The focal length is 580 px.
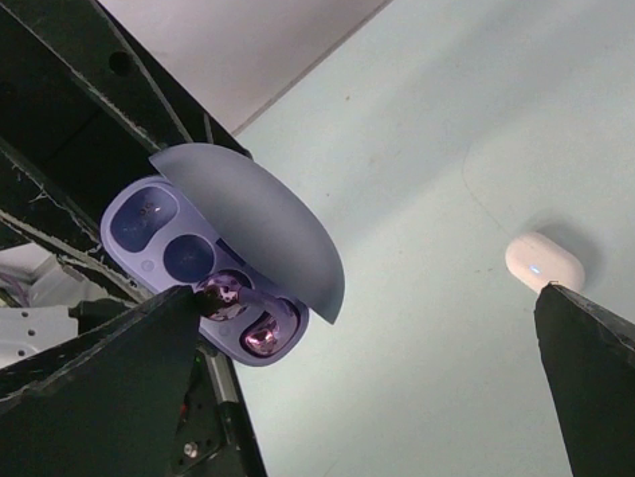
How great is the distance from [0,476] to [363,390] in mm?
464

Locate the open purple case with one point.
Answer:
[157, 227]

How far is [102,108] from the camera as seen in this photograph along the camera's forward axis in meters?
0.182

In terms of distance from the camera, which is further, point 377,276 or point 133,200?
point 377,276

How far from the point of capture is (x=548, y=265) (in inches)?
16.99

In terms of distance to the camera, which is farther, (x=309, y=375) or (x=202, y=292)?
(x=309, y=375)

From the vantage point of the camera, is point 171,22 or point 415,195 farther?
point 171,22

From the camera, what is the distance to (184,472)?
1.951 ft

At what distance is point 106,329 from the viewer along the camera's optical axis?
11.4cm

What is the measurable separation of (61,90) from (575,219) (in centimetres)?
39.8

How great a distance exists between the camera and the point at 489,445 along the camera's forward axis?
43.7cm

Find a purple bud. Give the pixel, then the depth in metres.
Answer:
[230,294], 0.150 metres

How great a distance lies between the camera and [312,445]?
0.529 m

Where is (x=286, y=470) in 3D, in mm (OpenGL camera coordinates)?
(-27, -213, -536)

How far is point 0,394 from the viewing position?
0.082 m

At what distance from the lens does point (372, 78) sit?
640 millimetres

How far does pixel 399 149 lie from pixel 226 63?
0.282 meters

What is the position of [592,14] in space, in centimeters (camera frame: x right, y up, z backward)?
(25.4, 20.7, -50.6)

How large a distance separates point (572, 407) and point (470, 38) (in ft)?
1.741
